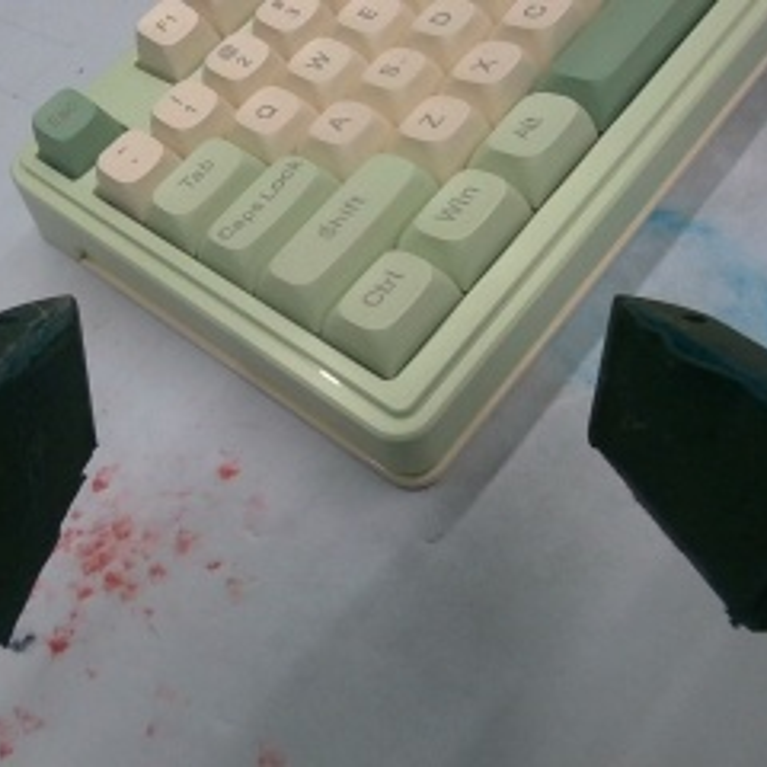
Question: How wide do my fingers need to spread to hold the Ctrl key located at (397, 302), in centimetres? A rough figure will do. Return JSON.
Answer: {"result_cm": 2}

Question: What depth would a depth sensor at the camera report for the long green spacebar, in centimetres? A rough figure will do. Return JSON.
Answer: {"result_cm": 14}

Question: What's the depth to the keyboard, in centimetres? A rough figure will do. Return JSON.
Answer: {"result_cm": 15}

